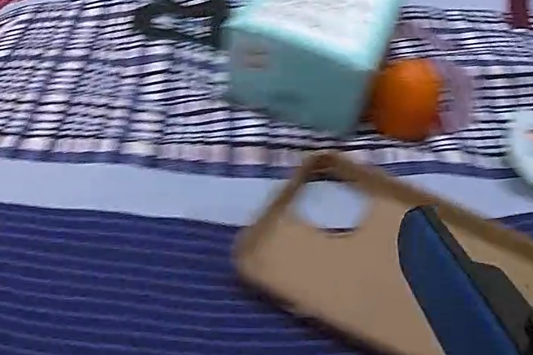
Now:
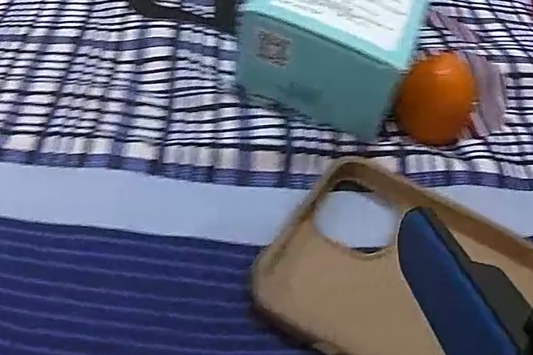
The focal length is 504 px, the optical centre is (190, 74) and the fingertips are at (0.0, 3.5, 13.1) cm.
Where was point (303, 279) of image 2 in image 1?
[282, 254]
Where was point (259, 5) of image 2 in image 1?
[238, 21]
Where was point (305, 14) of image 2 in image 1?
[279, 27]
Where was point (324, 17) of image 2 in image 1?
[297, 29]
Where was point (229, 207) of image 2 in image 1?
[216, 194]
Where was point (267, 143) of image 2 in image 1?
[252, 140]
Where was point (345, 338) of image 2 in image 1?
[319, 304]
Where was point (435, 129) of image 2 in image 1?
[405, 126]
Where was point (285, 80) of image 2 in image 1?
[267, 86]
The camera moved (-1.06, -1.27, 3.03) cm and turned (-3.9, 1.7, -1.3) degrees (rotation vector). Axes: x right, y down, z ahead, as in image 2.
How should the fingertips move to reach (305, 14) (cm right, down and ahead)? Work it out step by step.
Same point in image 1: (279, 27)
Lens distortion: small
Without the rotation = (279, 27) rotated by (3.9, -1.7, 1.3) degrees = (266, -6)
Shift in x = 266 - 305 = -39 px
Pixels from centre = 266 - 190 = 76 px
Depth = (focal length * move right - pixels from centre * move ahead) / shift = (504 * (-1.06) - 76 * 3.03) / (-39) = (-534.24 - 230.28) / (-39) = -764.52 / (-39) = 19.6 cm
Right of the camera = (x - centre x) * depth / focal length = (305 - 190) * 19.6 / 504 = 4.5 cm
Down from the camera = (y - centre y) * depth / focal length = (14 - 74) * 19.6 / 504 = -2.3 cm
From the fingertips = (right, down, depth) - fingertips = (4.5, -2.3, 19.6) - (0.0, 3.5, 13.1) = (4.5, -5.8, 6.5) cm
Would the fingertips close on that exact spot? no
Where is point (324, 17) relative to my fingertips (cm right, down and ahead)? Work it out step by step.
Same point in image 1: (297, 29)
Lens distortion: small
Without the rotation = (297, 29) rotated by (3.9, -1.7, 1.3) degrees = (284, -3)
Shift in x = 284 - 324 = -40 px
Pixels from centre = 284 - 190 = 94 px
Depth = (focal length * move right - pixels from centre * move ahead) / shift = (504 * (-1.06) - 94 * 3.03) / (-40) = (-534.24 - 284.82) / (-40) = -819.06 / (-40) = 20.5 cm
Right of the camera ~ 5.6 cm
Down from the camera ~ -2.4 cm
From the fingertips = (right, down, depth) - fingertips = (5.6, -2.4, 20.5) - (0.0, 3.5, 13.1) = (5.6, -5.9, 7.4) cm
Would the fingertips close on that exact spot? no
